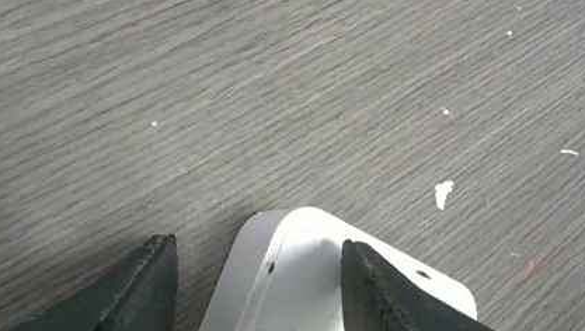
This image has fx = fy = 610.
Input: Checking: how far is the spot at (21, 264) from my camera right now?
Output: 13.5 cm
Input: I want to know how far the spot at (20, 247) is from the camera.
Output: 13.6 cm
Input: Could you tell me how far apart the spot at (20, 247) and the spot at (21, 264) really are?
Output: 0.4 cm
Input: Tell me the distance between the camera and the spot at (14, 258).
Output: 13.5 cm
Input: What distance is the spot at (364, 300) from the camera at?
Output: 11.1 cm
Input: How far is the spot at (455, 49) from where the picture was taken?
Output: 20.9 cm
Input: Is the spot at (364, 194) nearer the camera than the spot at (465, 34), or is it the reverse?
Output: The spot at (364, 194)
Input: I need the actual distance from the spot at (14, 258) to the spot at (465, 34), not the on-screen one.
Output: 15.9 cm
